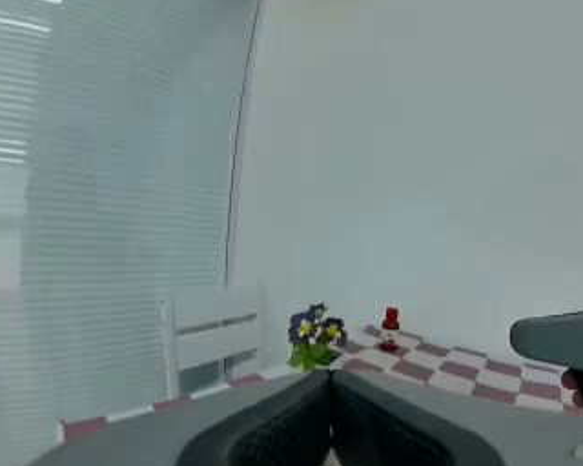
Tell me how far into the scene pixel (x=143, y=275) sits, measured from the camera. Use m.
Approx. 0.760 meters
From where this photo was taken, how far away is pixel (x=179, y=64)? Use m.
Approx. 0.769 meters
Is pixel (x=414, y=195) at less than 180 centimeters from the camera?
Yep
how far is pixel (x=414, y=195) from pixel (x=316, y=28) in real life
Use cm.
Approx. 90.1 centimeters
